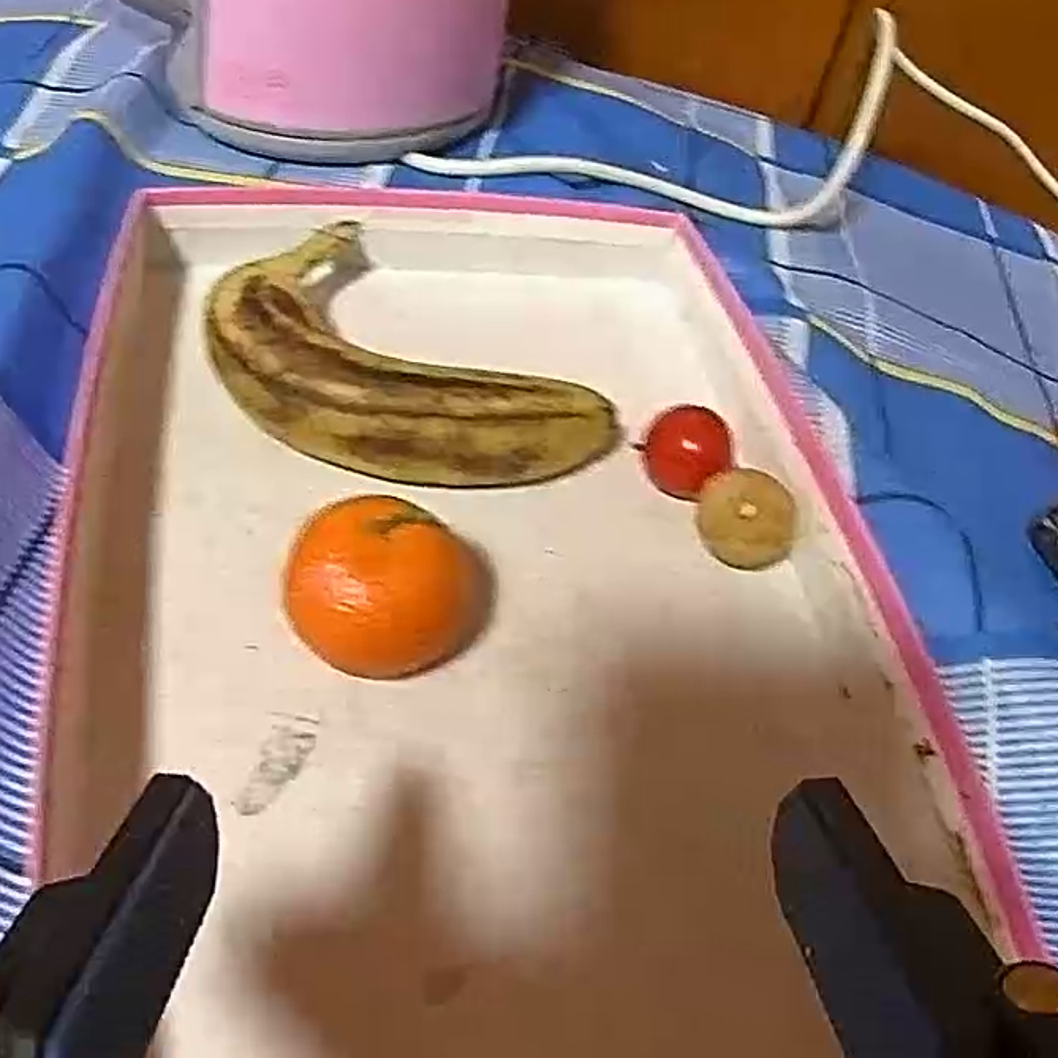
Q: relative to the tomato at 685,448, is the tray at 120,440 left or right in the picture?
A: Left
Q: The tray at 120,440 is where the small brown fruit at 745,519 has to end up. Which way does it move, left or right?
A: Left
Q: Quick check: is the small brown fruit at 745,519 narrow enough for fingers that open to 0.01 m?
A: Nope
